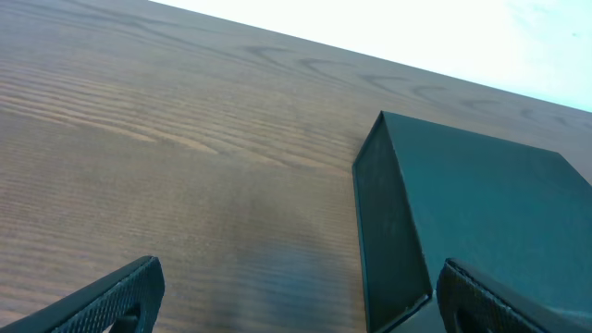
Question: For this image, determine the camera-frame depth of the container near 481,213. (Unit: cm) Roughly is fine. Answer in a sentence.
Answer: Measured from the camera, the container near 481,213 is 21 centimetres away.

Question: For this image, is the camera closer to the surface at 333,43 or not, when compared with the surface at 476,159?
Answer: No.

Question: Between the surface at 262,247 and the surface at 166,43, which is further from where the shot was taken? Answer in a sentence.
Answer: Given the surface at 166,43 and the surface at 262,247, the farther one from the lens is the surface at 166,43.

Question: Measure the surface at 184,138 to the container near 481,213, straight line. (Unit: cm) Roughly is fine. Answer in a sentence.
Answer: distance from the surface at 184,138 to the container near 481,213 is roughly 28 centimetres

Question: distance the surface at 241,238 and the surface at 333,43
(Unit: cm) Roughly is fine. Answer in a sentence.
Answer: Between the surface at 241,238 and the surface at 333,43, the distance is 47 centimetres.

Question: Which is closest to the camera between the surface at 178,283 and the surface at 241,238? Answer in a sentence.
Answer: Depth-wise, of the surface at 178,283 and the surface at 241,238, the nearer is the surface at 178,283.

